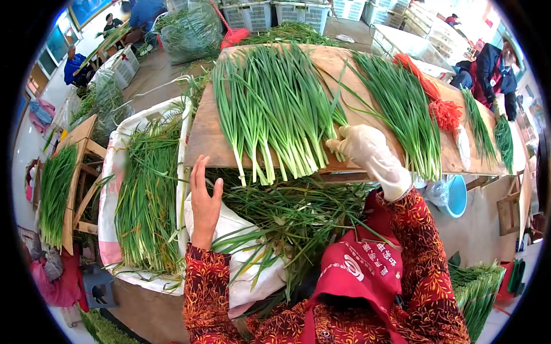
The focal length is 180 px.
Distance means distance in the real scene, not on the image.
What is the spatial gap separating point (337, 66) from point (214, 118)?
390 millimetres

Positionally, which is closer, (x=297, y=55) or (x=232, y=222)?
(x=232, y=222)

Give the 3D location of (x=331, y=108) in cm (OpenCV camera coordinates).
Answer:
(10.9, -13.7, 35.6)

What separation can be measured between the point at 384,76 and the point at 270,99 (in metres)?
0.373

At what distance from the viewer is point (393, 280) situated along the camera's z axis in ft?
0.977

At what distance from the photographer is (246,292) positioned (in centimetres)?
29.4

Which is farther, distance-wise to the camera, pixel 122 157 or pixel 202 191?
pixel 122 157

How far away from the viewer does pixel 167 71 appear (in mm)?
1189

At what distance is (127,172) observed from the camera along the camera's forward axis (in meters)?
0.599

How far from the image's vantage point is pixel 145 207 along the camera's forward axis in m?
0.478

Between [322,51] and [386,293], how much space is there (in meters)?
0.696

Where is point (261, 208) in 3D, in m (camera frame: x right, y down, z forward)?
(-0.056, 0.104, 0.485)

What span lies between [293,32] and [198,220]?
3.578 ft

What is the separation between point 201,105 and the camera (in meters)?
0.408

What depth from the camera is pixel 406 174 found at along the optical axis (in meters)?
0.223

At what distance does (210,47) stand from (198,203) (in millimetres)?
1414

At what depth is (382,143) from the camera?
0.837 ft

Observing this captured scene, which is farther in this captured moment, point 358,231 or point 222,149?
point 358,231

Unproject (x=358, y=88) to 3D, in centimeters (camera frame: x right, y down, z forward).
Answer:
(21.1, -22.7, 41.4)

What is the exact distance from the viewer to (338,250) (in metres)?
0.297

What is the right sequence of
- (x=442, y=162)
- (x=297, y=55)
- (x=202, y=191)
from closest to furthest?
1. (x=202, y=191)
2. (x=442, y=162)
3. (x=297, y=55)

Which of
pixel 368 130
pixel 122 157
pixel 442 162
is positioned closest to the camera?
pixel 368 130

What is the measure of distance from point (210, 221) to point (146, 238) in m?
0.391
